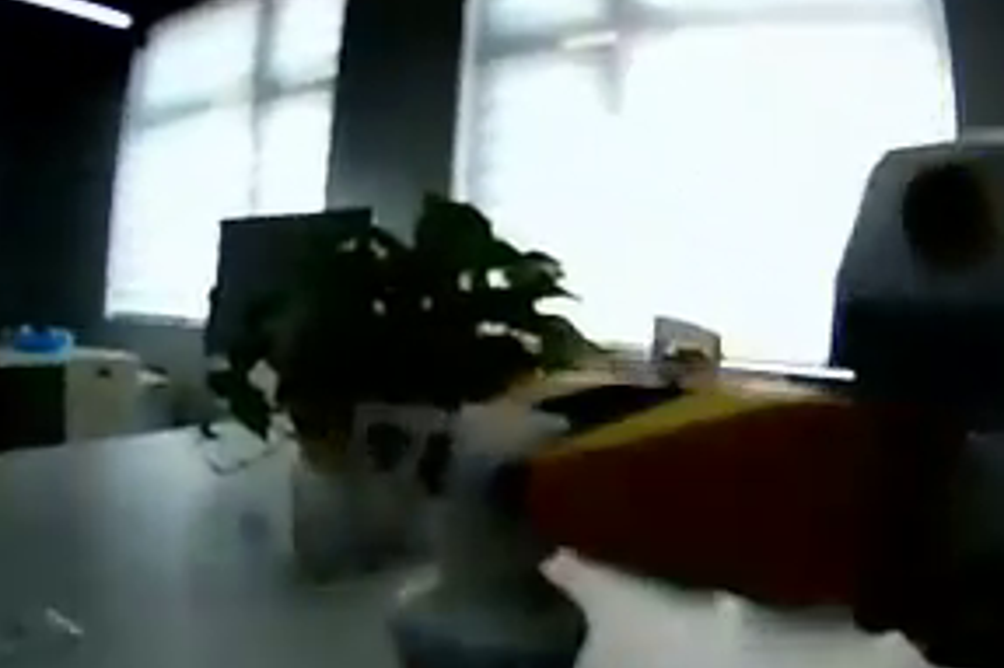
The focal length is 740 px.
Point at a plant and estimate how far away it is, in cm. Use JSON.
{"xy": [435, 323], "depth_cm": 78.6}
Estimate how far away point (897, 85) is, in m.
1.911
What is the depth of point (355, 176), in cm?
286.8
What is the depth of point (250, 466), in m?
0.977
